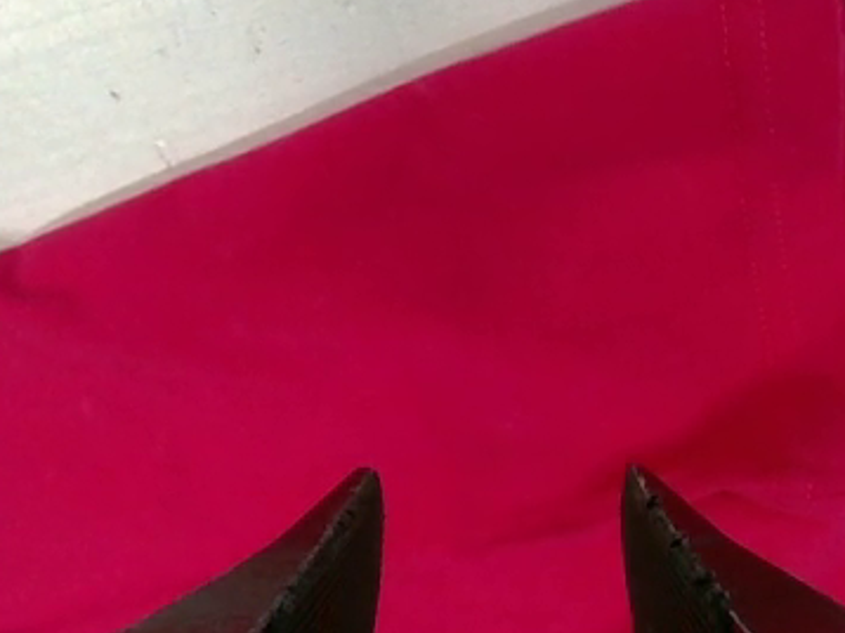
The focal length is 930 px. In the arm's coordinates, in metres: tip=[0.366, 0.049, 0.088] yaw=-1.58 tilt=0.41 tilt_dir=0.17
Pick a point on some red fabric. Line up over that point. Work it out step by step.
Red fabric: at (612, 244)
Spot straight below the gripper: (533, 280)
Error right in the image ≈ 0.018 m
Error up in the image ≈ 0.009 m
Image right, in the arm's axes = (cos(yaw), sin(yaw)) = (cos(-1.58), sin(-1.58)) = (-0.009, -1.000)
Image up, in the arm's axes = (-sin(yaw), cos(yaw)) = (1.000, -0.009)
Move = error right × image right + error up × image up = 0.018 × (-0.009, -1.000) + 0.009 × (1.000, -0.009) = (0.009, -0.018) m
Target = tip + move = (0.366, 0.049) + (0.009, -0.018) = (0.375, 0.031) m
Distance to move = √(0.009² + (-0.018)²) = 0.02012 m
Lined up before the move (within 0.02 m)? 0.02012 ≥ 0.02, so no
